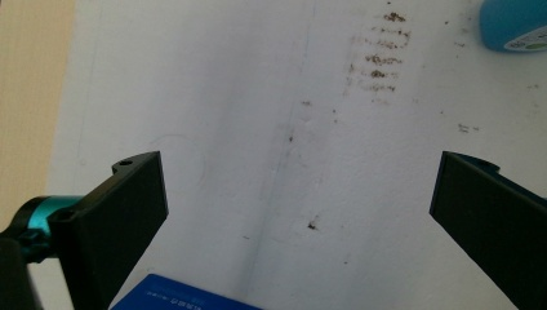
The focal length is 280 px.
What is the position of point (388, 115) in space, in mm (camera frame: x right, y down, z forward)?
(93, -32, 226)

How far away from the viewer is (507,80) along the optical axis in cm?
21.6

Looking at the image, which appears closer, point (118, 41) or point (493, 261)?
point (493, 261)

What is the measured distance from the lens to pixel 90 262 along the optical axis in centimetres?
6.0

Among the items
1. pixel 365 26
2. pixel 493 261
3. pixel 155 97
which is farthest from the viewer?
pixel 155 97

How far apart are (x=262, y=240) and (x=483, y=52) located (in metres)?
0.233

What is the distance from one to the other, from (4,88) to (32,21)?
7.0cm

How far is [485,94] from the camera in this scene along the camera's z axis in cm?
21.8

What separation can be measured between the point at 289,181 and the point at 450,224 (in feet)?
0.501

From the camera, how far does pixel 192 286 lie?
25.3 cm

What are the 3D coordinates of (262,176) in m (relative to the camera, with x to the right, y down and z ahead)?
(-0.010, 0.018, 0.239)

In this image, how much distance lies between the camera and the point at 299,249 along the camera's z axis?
0.793 feet

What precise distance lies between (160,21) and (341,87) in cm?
16.2

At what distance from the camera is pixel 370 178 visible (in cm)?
23.1

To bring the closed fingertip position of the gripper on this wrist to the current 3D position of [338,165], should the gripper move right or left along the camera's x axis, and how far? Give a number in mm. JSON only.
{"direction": "right", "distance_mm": 44}

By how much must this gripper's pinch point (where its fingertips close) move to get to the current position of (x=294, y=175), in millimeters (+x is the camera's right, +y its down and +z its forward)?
(8, 9, 123)

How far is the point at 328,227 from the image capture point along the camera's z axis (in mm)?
238

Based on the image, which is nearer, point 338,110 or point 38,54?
point 338,110

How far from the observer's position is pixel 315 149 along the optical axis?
0.233 meters

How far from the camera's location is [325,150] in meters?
0.233

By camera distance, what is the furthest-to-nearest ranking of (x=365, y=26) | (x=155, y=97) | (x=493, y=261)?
1. (x=155, y=97)
2. (x=365, y=26)
3. (x=493, y=261)

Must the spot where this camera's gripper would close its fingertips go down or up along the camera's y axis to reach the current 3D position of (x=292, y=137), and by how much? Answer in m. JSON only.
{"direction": "up", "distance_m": 0.022}

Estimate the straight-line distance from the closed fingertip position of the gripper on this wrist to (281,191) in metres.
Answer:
0.128

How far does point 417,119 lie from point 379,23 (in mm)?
82

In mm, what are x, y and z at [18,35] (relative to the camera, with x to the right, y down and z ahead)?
(-236, -111, 258)

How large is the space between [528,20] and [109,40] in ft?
1.006

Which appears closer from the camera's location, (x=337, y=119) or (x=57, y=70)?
(x=337, y=119)
